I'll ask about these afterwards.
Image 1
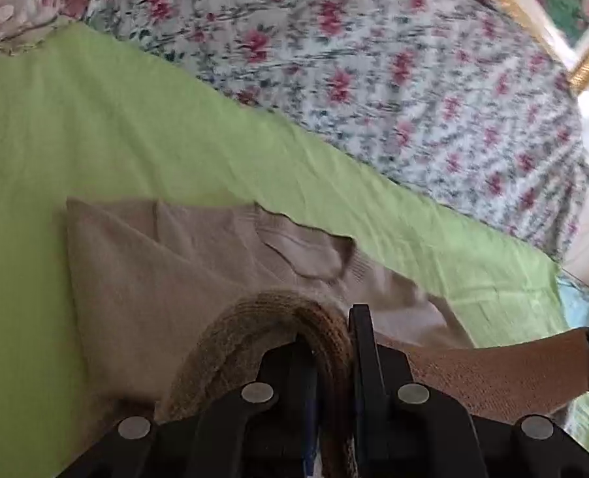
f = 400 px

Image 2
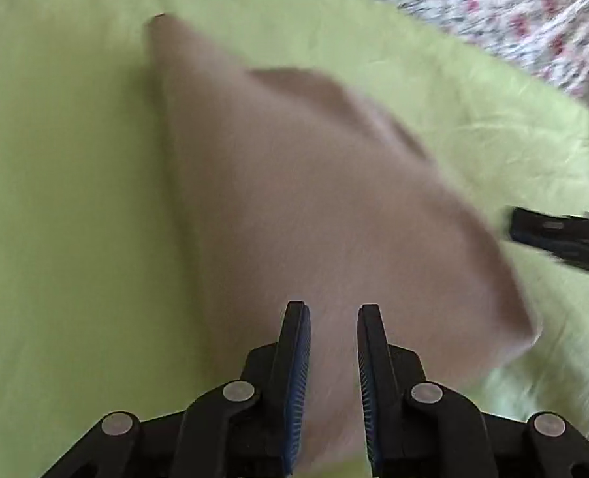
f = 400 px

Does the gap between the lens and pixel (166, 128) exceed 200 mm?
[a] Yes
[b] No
[a] Yes
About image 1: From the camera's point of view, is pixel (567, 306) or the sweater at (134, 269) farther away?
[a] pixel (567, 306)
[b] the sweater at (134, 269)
[a] pixel (567, 306)
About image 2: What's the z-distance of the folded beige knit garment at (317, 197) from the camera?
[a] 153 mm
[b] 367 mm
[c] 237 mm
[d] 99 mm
[c] 237 mm
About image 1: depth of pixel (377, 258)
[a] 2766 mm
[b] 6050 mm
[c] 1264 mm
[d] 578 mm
[d] 578 mm
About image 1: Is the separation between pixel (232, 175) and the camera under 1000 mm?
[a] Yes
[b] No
[a] Yes
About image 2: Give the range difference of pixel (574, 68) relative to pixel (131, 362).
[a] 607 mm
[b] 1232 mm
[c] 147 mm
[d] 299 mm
[a] 607 mm
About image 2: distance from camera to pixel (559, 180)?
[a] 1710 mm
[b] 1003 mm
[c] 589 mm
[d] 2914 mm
[c] 589 mm
